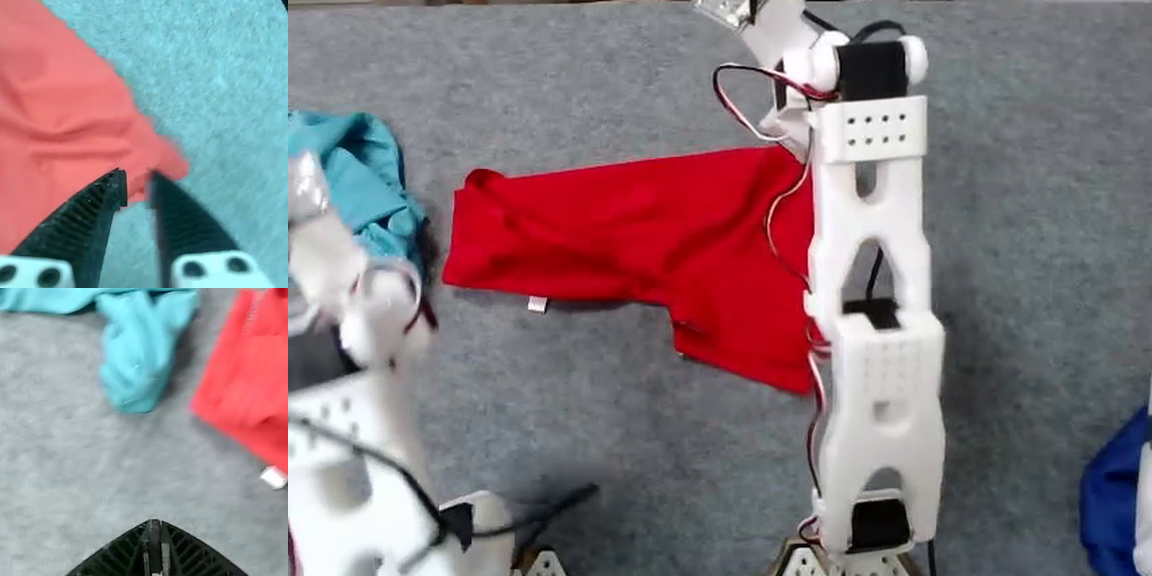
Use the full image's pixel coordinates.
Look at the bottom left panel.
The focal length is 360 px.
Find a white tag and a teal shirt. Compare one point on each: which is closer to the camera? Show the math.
White tag: pixel (273, 478), depth ≈ 24.6 cm
Teal shirt: pixel (140, 349), depth ≈ 20.1 cm
Depths: 20.1 < 24.6
Closer to the camera: teal shirt
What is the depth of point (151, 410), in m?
0.242
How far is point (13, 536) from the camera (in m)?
0.240
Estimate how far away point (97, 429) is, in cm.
24.4
